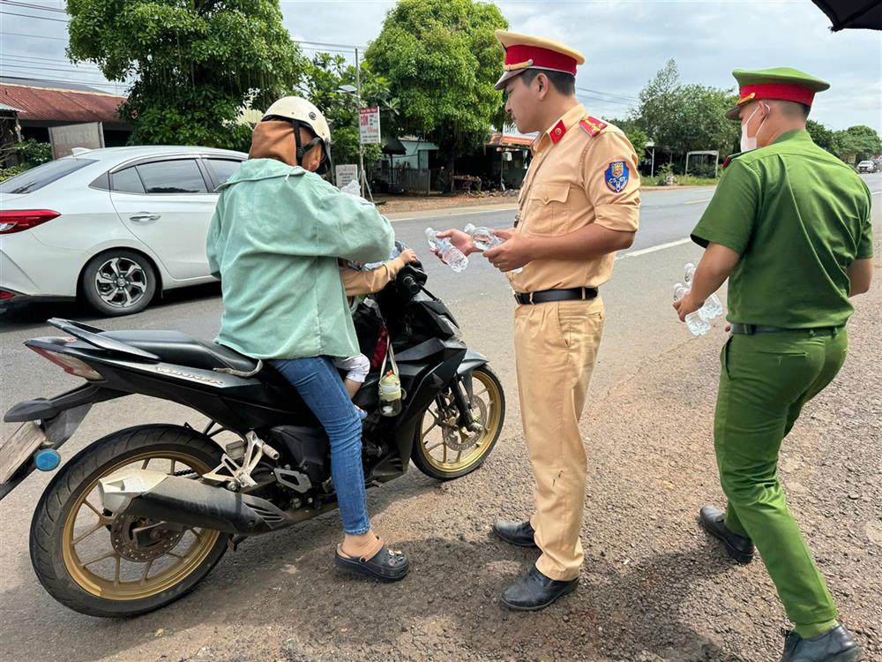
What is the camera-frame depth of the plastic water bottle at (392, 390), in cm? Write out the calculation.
Opposite edges: (387, 370), (394, 416)
Physical size parallel to the image plane ≈ 19.6 cm
Apparent size = √((394 - 387)² + (416 - 370)²) = 47 px
Focal length ≈ 620 px
Depth = focal length · physical size / apparent size = 620 · 19.6 / 47 = 258.6 cm
